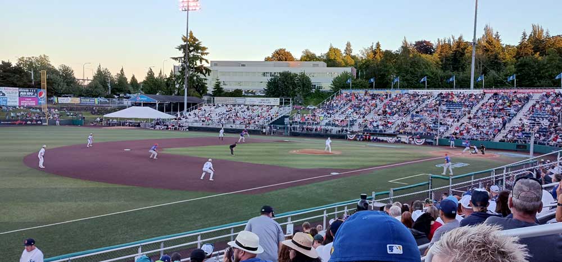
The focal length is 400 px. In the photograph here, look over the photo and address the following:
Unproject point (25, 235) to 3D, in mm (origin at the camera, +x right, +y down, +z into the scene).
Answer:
(-8434, 3444, 13250)

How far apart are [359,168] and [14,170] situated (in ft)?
75.9

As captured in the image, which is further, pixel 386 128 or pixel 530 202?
pixel 386 128

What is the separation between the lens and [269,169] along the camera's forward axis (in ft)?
91.8

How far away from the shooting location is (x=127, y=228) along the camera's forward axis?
47.2 ft

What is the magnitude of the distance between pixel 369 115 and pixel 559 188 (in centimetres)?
5566

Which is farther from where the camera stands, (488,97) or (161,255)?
(488,97)

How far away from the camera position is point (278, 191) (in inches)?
842

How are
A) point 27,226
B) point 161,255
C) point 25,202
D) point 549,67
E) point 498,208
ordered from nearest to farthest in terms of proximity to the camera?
point 498,208 < point 161,255 < point 27,226 < point 25,202 < point 549,67

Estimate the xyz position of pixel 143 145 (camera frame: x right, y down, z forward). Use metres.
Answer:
(-14.25, 1.46, 41.72)

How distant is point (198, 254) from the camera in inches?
226

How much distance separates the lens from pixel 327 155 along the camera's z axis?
36.7 metres

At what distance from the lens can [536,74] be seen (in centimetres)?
6725

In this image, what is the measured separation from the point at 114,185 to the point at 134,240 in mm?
9738

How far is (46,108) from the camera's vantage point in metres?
69.9

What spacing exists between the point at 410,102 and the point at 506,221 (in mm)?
60956

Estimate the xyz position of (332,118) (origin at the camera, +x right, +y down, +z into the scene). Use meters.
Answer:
(8.04, -1.93, 62.91)

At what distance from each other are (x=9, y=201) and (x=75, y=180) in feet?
17.0

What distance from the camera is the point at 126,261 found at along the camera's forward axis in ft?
39.2

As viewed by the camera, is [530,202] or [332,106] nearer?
[530,202]

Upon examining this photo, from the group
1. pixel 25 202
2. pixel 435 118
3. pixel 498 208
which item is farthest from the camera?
pixel 435 118

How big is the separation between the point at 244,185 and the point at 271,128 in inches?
1621

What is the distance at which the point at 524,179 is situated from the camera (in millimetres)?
4297
